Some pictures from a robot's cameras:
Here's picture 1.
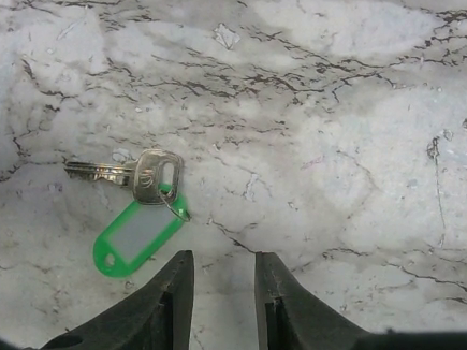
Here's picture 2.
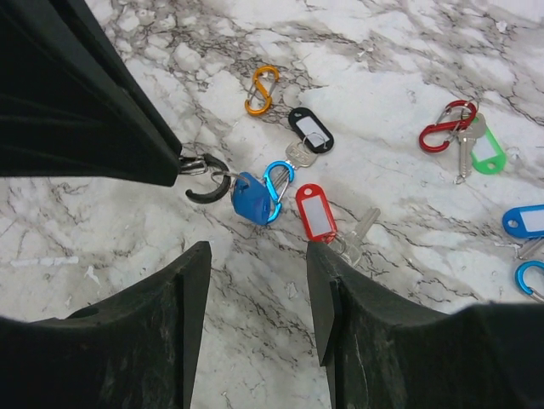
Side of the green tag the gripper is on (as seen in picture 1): right
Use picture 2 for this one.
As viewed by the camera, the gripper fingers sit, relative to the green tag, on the left.
